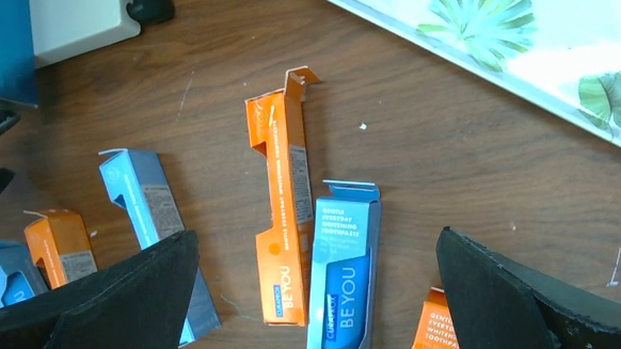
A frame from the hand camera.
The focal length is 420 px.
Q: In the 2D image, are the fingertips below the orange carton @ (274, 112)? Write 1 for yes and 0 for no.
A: 1
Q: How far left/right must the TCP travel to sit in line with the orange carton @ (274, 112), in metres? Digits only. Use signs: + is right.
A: -0.029
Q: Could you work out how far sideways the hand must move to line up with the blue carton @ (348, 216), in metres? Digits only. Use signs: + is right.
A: 0.020
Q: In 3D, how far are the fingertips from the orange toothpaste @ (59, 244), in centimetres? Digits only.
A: 31.4
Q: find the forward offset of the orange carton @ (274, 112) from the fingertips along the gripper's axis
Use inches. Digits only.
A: 5.5
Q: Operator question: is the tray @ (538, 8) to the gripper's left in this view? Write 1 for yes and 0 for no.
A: 0
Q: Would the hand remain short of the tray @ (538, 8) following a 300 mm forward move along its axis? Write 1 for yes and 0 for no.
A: 0
